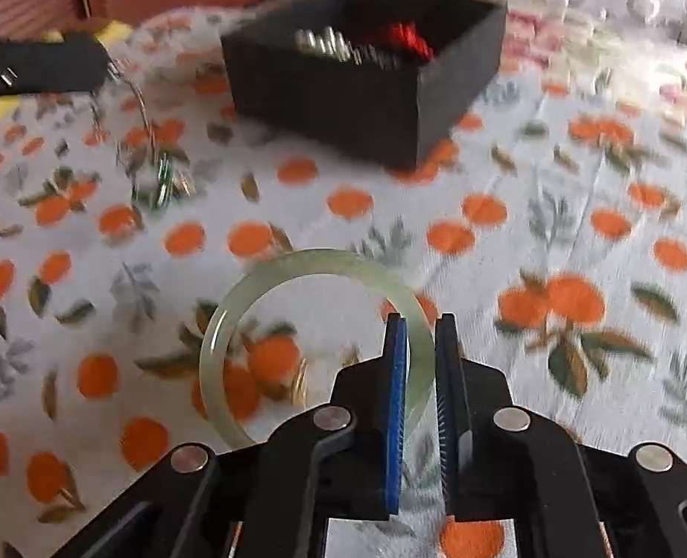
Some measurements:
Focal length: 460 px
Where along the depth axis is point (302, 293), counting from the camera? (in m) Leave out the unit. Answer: 0.184
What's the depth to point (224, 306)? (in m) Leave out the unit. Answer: 0.144
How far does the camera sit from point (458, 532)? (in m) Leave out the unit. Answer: 0.123
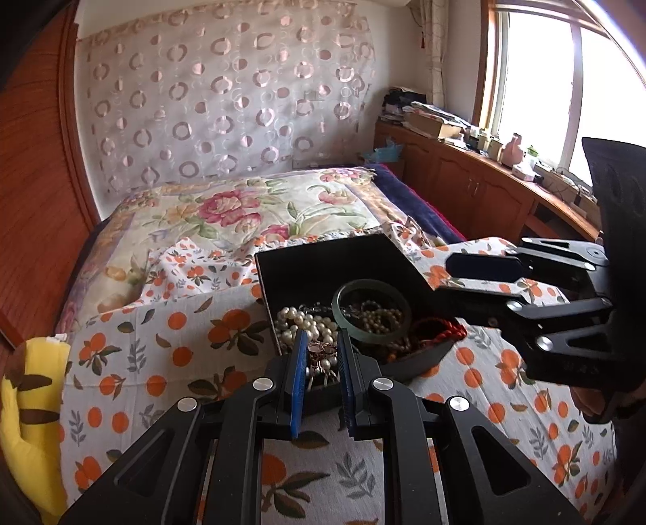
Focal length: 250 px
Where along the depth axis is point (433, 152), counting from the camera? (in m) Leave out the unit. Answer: 1.445
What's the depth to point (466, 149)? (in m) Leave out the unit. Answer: 1.284
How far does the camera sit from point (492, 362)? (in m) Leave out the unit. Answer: 0.194
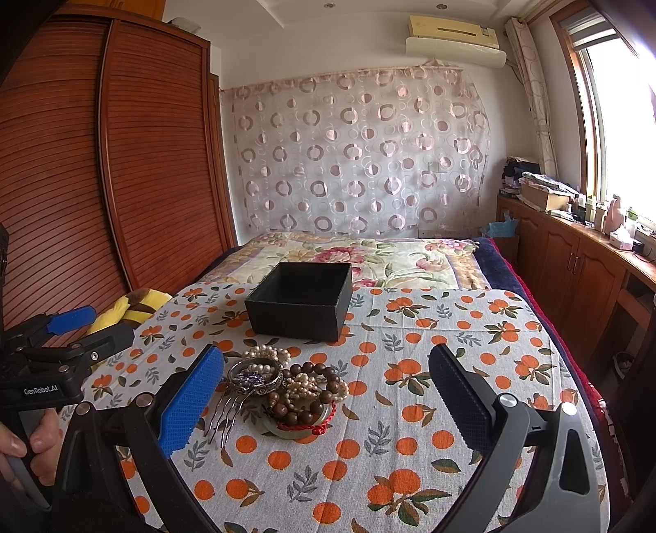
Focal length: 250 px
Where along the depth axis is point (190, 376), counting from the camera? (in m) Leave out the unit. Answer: 0.082
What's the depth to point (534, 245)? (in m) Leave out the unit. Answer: 1.286
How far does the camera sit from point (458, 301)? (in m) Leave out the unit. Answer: 0.372
